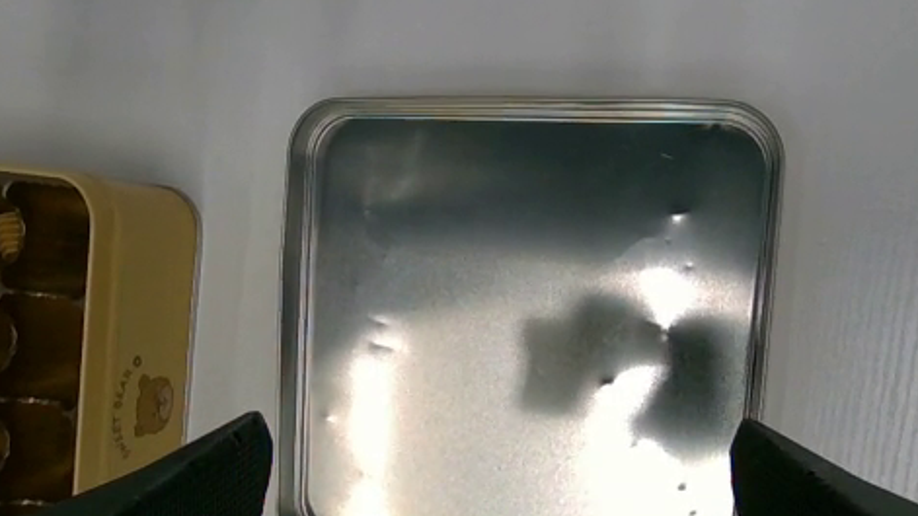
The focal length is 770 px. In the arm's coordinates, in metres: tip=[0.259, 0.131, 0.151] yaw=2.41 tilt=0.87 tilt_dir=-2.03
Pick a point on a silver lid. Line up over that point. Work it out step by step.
Silver lid: pixel (529, 343)
Going straight down, the gripper lands at: (618, 375)
Offset right in the image: about -0.035 m
Offset up in the image: about 0.012 m
Image right, in the arm's axes = (cos(yaw), sin(yaw)) = (cos(2.41), sin(2.41)) = (-0.744, 0.668)
Image up, in the arm's axes = (-sin(yaw), cos(yaw)) = (-0.668, -0.744)
Move = offset right * image right + offset up * image up = -0.035 * (-0.744, 0.668) + 0.012 * (-0.668, -0.744) = (0.018, -0.032) m
Goal = tip + move = (0.259, 0.131) + (0.018, -0.032) = (0.277, 0.099) m
Distance to move = sqrt(0.018^2 + (-0.032)^2) = 0.037 m
Lined up before the move (within 0.02 m)? 0.037 >= 0.02, so no
